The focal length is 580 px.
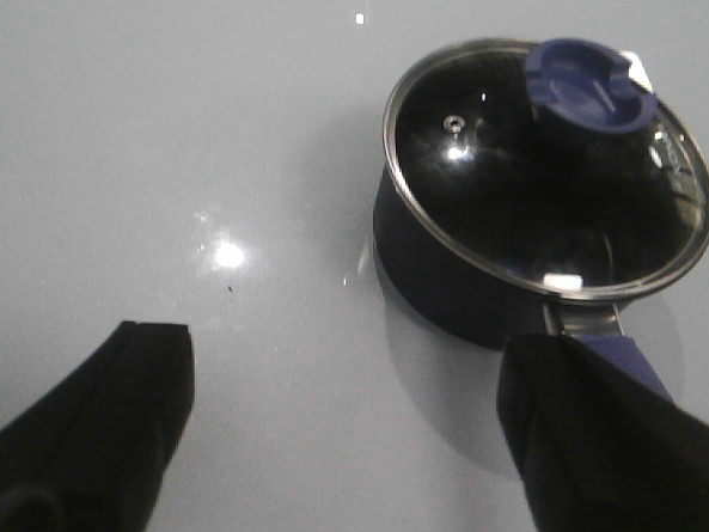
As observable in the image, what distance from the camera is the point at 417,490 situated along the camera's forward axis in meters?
0.30

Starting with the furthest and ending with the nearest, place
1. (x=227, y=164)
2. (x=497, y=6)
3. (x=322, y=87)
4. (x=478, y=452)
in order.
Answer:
(x=497, y=6) → (x=322, y=87) → (x=227, y=164) → (x=478, y=452)

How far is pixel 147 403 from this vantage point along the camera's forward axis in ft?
0.29

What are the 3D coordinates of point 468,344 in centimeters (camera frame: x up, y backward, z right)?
(-4.5, -34.1, 6.5)

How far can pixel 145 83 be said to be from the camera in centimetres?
41.1

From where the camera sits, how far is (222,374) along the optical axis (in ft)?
1.04

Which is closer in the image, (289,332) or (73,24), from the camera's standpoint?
(289,332)

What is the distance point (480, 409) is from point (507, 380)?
229 millimetres

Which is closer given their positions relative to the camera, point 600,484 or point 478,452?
point 600,484

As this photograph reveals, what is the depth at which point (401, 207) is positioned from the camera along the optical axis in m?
0.29

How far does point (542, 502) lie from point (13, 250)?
1.097ft

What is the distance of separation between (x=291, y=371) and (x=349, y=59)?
254 millimetres

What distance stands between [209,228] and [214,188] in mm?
31

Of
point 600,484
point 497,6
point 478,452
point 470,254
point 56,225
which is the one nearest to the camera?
point 600,484

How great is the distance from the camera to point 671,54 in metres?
0.50

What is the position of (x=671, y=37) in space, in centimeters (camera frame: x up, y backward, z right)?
(20.1, -50.9, 27.8)

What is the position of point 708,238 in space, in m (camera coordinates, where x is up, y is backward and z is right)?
(0.014, -0.286, 0.171)

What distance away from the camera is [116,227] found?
351 mm

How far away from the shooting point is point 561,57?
267mm

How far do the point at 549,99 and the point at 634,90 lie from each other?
0.04m

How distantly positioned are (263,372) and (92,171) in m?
0.17

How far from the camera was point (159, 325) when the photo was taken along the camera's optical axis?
10.6cm

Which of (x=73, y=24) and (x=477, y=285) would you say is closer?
(x=477, y=285)
